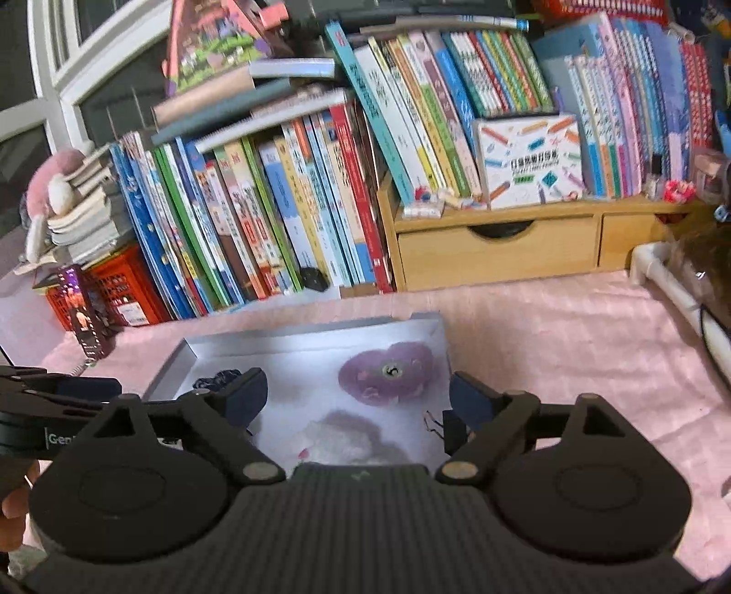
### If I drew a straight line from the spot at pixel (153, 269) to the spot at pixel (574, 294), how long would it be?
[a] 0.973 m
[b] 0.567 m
b

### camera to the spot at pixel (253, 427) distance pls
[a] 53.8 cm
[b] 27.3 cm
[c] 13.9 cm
b

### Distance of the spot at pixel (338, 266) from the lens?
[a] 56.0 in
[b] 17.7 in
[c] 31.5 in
b

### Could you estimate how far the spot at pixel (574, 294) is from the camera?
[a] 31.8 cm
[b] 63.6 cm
a

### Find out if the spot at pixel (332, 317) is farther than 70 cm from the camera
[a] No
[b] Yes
a

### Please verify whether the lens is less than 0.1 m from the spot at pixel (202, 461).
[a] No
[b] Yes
b

